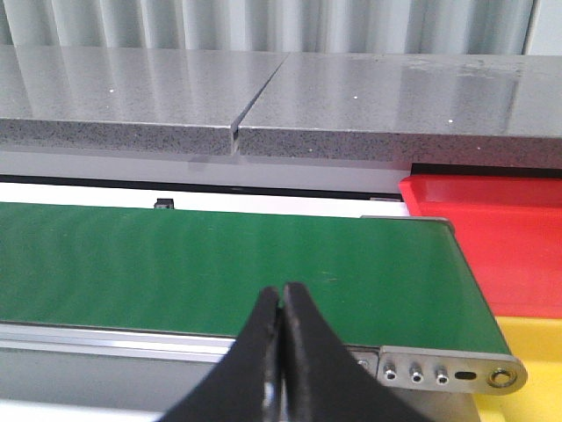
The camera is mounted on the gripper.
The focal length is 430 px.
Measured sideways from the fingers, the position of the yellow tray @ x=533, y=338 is 7.3in to the right.
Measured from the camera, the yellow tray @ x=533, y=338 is 12.8in away.
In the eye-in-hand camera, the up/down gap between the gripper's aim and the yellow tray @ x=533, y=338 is 5.4in down.
